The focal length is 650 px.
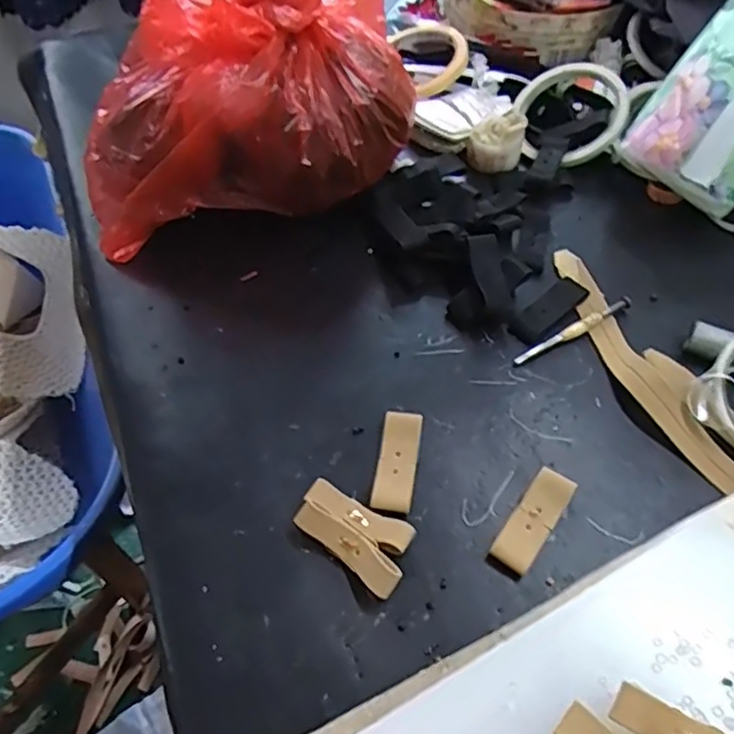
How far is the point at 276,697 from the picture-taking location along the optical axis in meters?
0.296

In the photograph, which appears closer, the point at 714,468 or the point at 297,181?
the point at 714,468

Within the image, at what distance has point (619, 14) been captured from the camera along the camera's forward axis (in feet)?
1.910

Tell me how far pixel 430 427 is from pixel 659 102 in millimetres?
282

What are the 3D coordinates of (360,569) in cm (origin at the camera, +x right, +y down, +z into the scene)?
(-0.3, 10.2, 32.8)

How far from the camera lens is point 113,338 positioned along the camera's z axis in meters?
0.420

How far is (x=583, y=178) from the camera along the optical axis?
52.6cm

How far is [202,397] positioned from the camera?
39.7 cm

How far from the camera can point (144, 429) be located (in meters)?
0.382

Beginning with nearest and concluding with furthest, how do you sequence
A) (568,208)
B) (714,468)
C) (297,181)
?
(714,468) < (297,181) < (568,208)

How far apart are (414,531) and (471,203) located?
0.251 meters

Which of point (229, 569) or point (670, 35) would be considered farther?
point (670, 35)

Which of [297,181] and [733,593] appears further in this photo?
[297,181]

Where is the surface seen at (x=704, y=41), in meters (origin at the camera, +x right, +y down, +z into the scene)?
(0.223, -0.215, 0.430)

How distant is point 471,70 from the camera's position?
0.578 metres

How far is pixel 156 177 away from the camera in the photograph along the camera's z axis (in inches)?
16.57

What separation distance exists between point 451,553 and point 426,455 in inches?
2.27

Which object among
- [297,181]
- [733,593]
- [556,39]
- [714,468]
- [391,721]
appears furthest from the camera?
[556,39]

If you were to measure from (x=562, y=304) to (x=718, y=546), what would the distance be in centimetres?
18.7

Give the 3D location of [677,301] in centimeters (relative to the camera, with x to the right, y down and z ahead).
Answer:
(21.7, -4.6, 45.6)

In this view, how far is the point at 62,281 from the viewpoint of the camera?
601 millimetres

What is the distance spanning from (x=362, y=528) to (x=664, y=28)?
0.484 meters

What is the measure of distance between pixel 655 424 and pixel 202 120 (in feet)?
1.063
